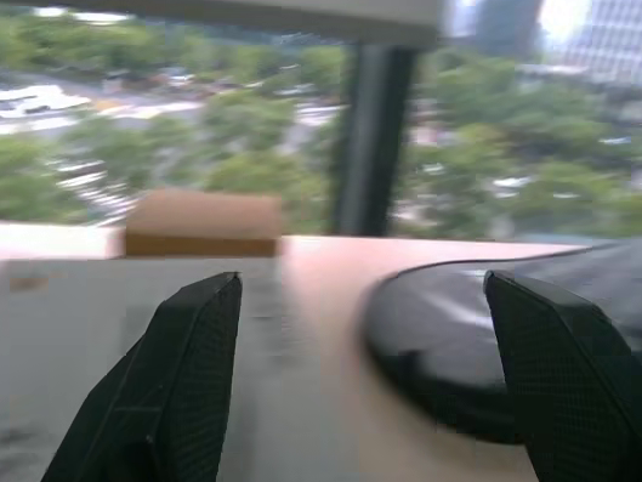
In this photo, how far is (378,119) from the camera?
2.635 feet

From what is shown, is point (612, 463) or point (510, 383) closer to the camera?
point (612, 463)

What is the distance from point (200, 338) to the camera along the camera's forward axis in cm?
7.2

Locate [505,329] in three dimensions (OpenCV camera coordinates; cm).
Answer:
(3.8, 1.8, 9.7)

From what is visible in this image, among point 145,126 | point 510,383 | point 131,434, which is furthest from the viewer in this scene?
point 145,126

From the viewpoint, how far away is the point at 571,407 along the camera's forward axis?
0.067 metres

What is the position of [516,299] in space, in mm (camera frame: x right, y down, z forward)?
(37, 11, 91)

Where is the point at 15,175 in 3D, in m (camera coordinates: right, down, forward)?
(-0.552, -0.119, 0.865)

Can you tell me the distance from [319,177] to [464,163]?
0.863ft

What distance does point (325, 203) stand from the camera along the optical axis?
3.063ft

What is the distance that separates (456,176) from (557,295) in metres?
0.818

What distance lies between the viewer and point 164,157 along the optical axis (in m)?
0.883

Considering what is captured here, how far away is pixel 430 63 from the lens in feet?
2.510

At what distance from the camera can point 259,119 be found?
86.7cm

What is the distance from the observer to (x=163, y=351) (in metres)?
0.067

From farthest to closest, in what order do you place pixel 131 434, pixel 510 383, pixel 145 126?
1. pixel 145 126
2. pixel 510 383
3. pixel 131 434

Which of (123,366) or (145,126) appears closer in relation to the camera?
(123,366)

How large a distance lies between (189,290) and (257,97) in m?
0.812

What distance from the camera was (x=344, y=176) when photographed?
2.965 ft

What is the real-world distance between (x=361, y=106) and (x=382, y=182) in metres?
0.133

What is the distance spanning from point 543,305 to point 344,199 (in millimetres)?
851
